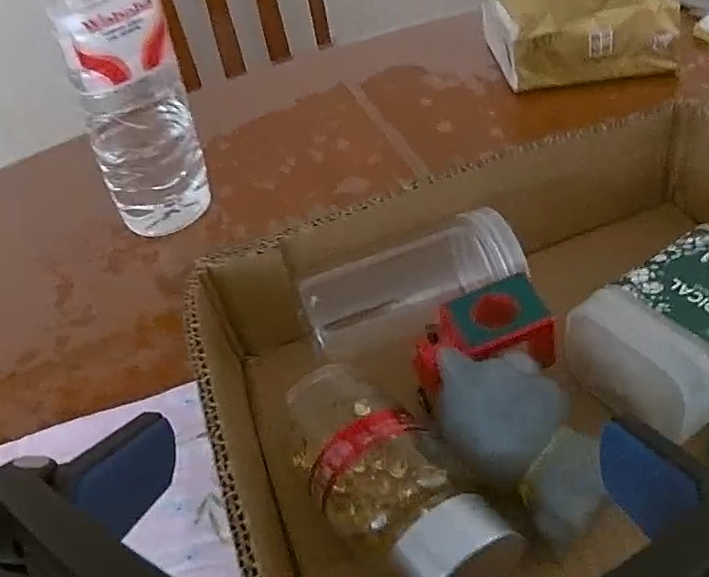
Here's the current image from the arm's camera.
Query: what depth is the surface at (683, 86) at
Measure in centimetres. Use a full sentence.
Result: From the lens, the surface at (683, 86) is about 43.3 centimetres away.
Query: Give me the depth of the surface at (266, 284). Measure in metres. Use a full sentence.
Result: Measured from the camera, the surface at (266, 284) is 0.282 metres away.
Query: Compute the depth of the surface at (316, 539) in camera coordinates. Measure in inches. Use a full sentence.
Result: From where the picture was taken, the surface at (316, 539) is about 9.3 inches away.
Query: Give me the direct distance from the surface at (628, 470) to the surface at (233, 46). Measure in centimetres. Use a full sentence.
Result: Between the surface at (628, 470) and the surface at (233, 46), the distance is 109.2 centimetres.
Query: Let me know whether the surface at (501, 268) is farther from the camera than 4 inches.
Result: yes
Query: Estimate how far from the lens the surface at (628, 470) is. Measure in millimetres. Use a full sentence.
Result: The distance from the camera to the surface at (628, 470) is 123 millimetres.
